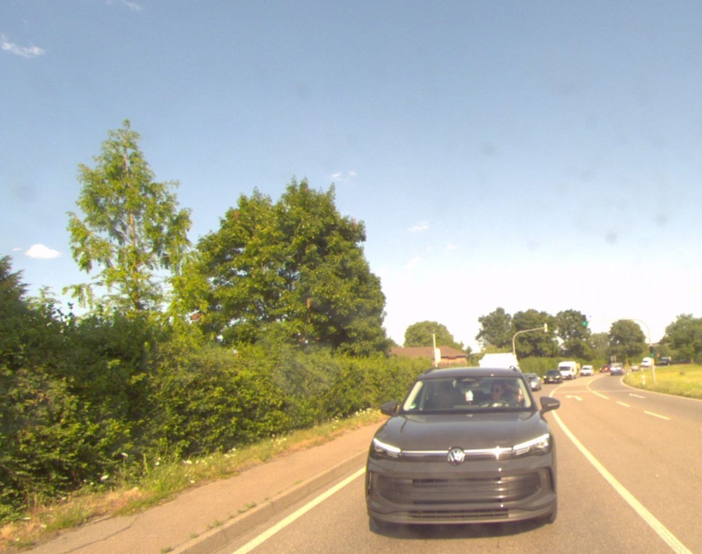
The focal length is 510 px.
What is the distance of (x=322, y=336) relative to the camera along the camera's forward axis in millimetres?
27650

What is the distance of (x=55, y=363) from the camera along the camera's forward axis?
24.6 ft

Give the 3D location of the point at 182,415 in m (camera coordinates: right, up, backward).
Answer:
(-2.55, -2.27, -9.03)

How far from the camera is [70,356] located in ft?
27.5

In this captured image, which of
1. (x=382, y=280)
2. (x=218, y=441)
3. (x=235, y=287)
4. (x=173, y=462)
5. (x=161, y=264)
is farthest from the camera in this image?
(x=382, y=280)

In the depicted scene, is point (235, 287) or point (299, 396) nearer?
point (299, 396)

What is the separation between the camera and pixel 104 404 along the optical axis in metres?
7.75

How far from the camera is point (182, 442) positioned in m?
8.77

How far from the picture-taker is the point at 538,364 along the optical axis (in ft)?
240

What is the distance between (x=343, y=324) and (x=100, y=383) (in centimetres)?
1536

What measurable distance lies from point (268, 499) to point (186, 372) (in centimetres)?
321

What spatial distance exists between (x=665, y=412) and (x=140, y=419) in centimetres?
1592

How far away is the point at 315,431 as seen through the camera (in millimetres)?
13942

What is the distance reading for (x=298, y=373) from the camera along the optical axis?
14612 millimetres

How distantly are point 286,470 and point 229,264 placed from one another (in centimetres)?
2025

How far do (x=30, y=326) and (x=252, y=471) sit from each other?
11.8 ft

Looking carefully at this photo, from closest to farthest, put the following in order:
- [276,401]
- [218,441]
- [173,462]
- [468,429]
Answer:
[468,429], [173,462], [218,441], [276,401]

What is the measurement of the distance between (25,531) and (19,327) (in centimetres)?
281

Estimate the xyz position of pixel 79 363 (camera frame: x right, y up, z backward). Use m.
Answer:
(-3.28, -1.20, -7.71)

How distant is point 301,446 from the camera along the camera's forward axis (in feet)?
37.3

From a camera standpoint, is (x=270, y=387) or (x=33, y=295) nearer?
(x=270, y=387)

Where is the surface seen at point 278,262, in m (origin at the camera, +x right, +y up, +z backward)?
(-2.72, 0.44, -24.17)

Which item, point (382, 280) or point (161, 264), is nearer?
point (161, 264)
